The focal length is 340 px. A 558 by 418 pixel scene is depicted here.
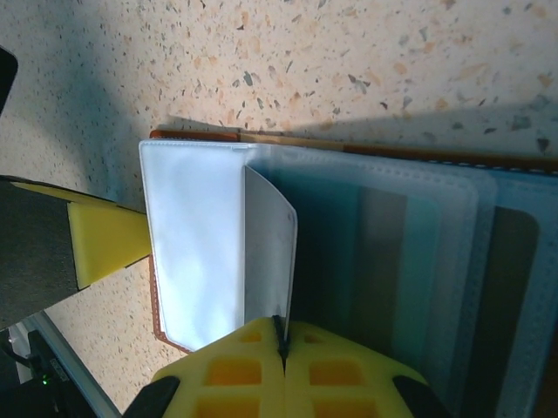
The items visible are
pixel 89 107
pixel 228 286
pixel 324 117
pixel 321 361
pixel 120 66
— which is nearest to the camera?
pixel 321 361

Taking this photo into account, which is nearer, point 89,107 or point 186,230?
point 186,230

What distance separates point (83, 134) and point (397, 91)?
0.200m

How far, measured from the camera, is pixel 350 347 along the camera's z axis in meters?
0.073

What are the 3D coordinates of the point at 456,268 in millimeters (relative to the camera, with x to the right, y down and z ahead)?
(39, 12, 75)

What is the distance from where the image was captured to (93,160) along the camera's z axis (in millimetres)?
208

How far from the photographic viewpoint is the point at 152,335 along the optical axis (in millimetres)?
202

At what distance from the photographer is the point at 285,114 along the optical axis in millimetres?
104

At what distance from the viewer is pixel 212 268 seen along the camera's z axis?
0.131m

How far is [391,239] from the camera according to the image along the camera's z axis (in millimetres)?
83

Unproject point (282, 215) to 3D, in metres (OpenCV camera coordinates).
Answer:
(0.000, 0.001, 0.091)

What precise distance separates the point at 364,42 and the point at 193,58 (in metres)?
0.071

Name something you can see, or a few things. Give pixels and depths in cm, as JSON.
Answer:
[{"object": "thin white leaf", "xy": [271, 253], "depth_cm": 10.1}]

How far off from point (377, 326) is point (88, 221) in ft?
0.377

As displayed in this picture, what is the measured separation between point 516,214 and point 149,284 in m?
0.176

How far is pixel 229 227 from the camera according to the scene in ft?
0.399

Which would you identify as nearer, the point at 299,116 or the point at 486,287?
the point at 486,287

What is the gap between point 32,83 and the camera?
256 mm
